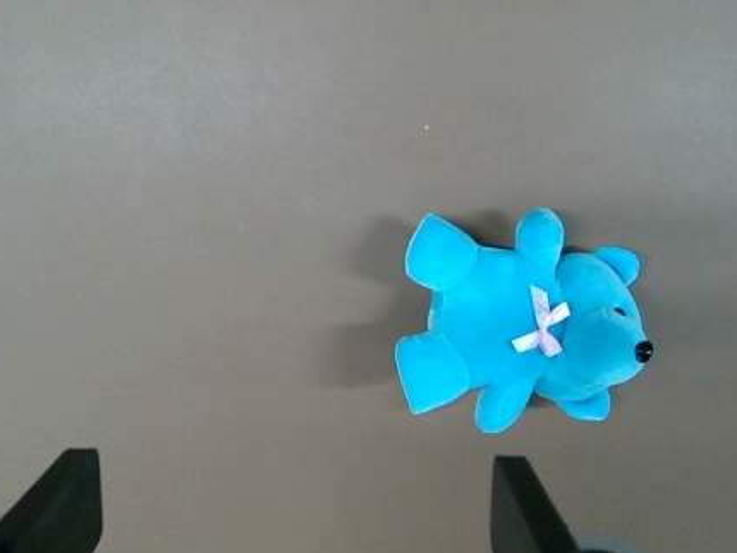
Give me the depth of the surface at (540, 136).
52.9 centimetres

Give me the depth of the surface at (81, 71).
51.7 centimetres

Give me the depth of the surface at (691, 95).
52.4 centimetres

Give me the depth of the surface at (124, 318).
55.8 centimetres

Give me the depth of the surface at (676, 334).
56.3 centimetres

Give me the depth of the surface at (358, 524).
59.9 centimetres

